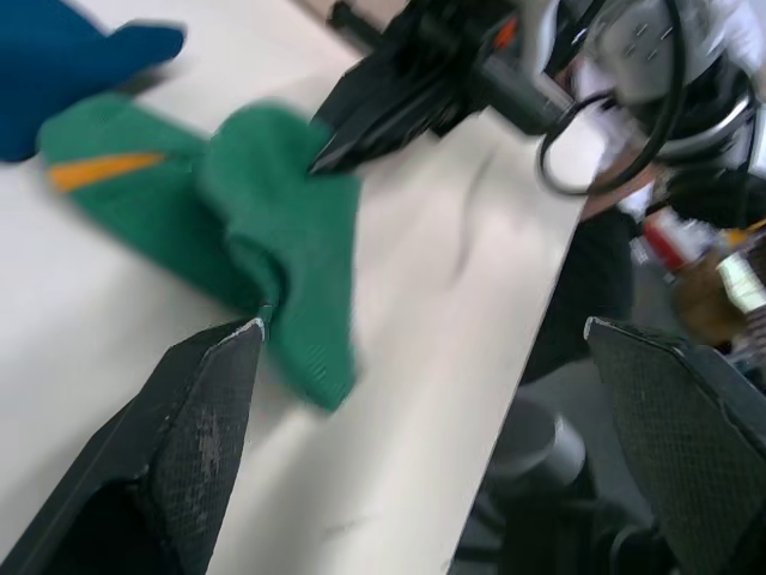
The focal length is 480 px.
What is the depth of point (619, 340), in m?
0.089
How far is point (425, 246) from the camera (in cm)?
27.1
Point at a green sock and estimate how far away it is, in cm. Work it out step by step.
Location: (291, 221)
Edges: (245, 109), (351, 348)
Span in pixels = sqrt((351 - 245)^2 + (348 - 109)^2) = 261 px
Actual span ≈ 8.2 cm
Distance = focal length * actual span / span in pixels = 480 * 8.2 / 261 = 15.1 cm
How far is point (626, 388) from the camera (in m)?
0.086
